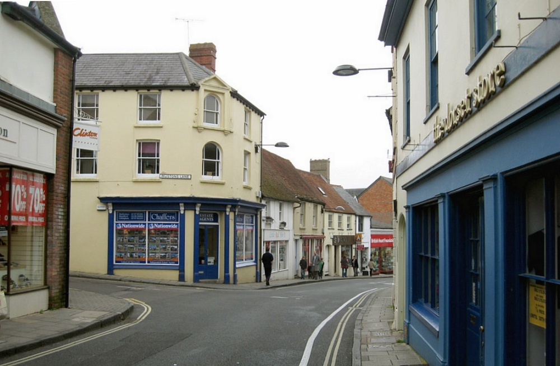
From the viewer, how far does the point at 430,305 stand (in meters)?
9.41

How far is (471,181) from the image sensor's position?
608 centimetres

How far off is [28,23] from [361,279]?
32.9 metres

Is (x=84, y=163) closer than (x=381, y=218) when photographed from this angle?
Yes

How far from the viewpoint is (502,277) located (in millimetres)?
4977

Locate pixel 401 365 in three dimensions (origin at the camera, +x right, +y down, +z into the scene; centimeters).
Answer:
(188, 283, 856)

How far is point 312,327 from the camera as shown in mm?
12938

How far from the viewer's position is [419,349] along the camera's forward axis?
938cm

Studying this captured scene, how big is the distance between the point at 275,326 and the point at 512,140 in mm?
8849

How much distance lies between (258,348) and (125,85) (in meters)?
18.1

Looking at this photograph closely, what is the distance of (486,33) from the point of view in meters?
5.85

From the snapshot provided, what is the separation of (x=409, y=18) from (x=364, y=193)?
5651 cm

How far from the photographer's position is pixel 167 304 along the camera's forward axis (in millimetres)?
15664

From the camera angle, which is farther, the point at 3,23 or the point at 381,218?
the point at 381,218

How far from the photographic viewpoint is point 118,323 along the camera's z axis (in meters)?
12.4

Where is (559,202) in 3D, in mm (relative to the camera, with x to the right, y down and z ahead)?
(2206, 153, 4352)

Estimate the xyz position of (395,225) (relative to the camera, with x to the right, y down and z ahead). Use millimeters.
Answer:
(2981, 1110, 14266)

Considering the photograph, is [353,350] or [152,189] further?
[152,189]

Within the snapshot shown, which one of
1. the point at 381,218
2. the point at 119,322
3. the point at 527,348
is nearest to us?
the point at 527,348

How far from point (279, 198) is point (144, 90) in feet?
36.8

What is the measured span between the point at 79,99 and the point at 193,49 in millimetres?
7093

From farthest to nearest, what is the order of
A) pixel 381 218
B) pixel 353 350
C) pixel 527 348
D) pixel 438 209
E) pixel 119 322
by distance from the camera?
pixel 381 218 → pixel 119 322 → pixel 353 350 → pixel 438 209 → pixel 527 348

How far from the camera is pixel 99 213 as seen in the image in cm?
2528
